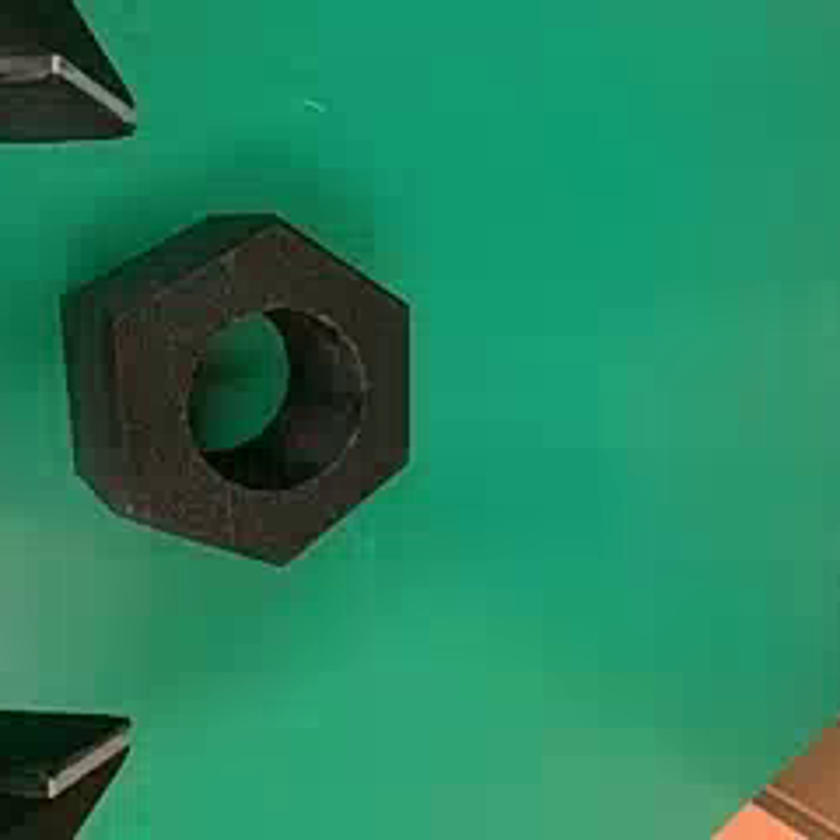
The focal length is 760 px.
[request] Is the black hexagonal nut small enough across to fit a 0.07m opening? (Y/N)
[reply] N
[request] Say how far the green desk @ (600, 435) is from the black hexagonal nut @ (134, 411).
[reply] 0.23m
[request] Nearer to camera: the green desk, or the black hexagonal nut?
[reply] the black hexagonal nut
